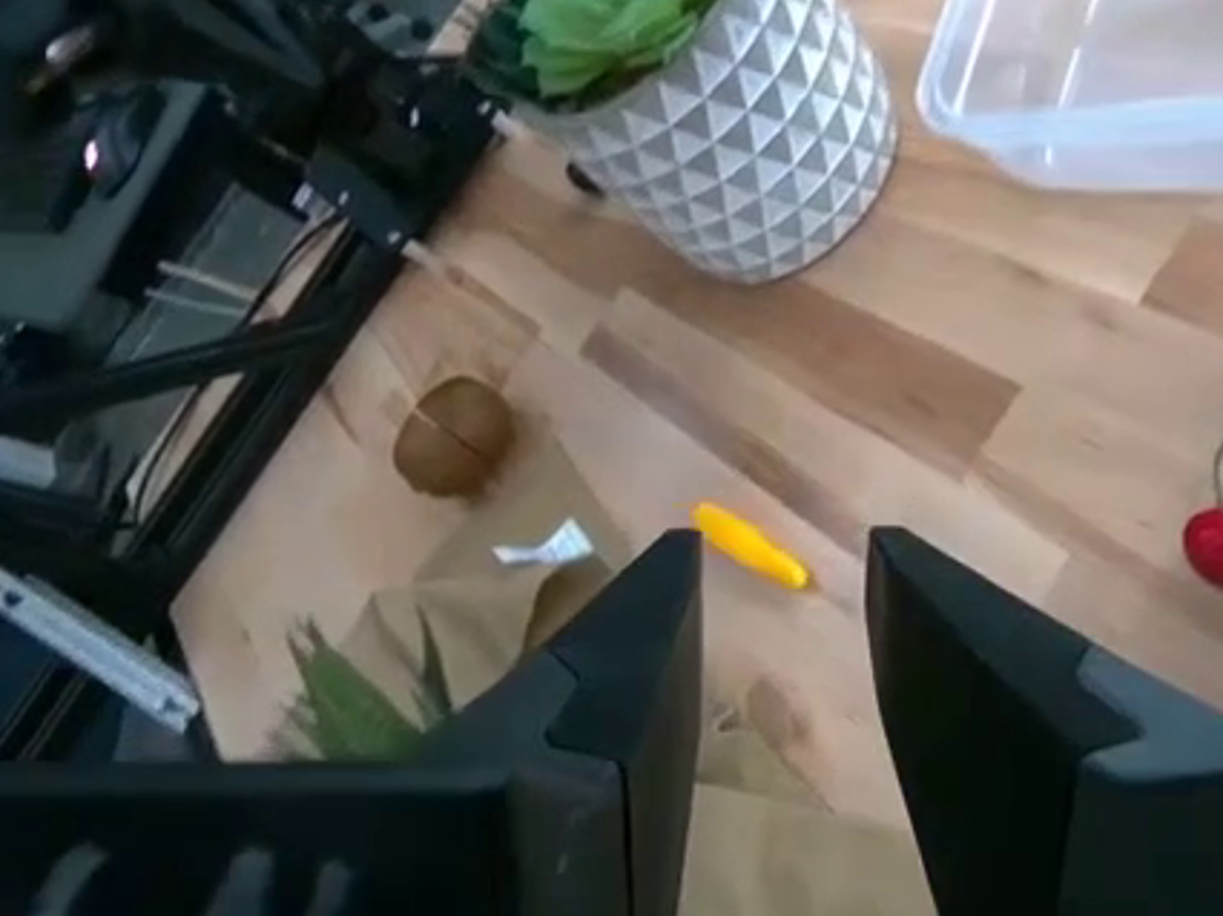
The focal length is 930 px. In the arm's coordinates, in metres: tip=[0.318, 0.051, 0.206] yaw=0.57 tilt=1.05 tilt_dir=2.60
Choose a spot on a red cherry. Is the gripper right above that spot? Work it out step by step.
Red cherry: at (1221, 535)
Spot straight below the gripper: (1218, 785)
Error right in the image ≈ 0.022 m
Error up in the image ≈ 0.063 m
Image right, in the arm's axes = (cos(yaw), sin(yaw)) = (cos(0.57), sin(0.57)) = (0.842, 0.540)
Image up, in the arm's axes = (-sin(yaw), cos(yaw)) = (-0.540, 0.842)
Move = error right × image right + error up × image up = 0.022 × (0.842, 0.540) + 0.063 × (-0.540, 0.842) = (-0.015, 0.065) m
New position = tip + move = (0.318, 0.051) + (-0.015, 0.065) = (0.303, 0.116) m
Distance to move = √((-0.015)² + 0.065²) = 0.067 m
Lined up (within 0.02 m)? 0.067 ≥ 0.02, so no
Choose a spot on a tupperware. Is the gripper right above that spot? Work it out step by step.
Tupperware: at (1169, 55)
Spot straight below the gripper: (1218, 785)
Error right in the image ≈ 0.050 m (measured in the arm's xy plane; from this camera angle, the point appears left of the landing spot)
Error up in the image ≈ 0.260 m
Image right, in the arm's axes = (cos(yaw), sin(yaw)) = (cos(0.57), sin(0.57)) = (0.842, 0.540)
Image up, in the arm's axes = (-sin(yaw), cos(yaw)) = (-0.540, 0.842)
Move = error right × image right + error up × image up = 0.050 × (0.842, 0.540) + 0.260 × (-0.540, 0.842) = (-0.098, 0.246) m
New position = tip + move = (0.318, 0.051) + (-0.098, 0.246) = (0.220, 0.297) m
Distance to move = √((-0.098)² + 0.246²) = 0.265 m
Lined up (within 0.02 m)? 0.265 ≥ 0.02, so no
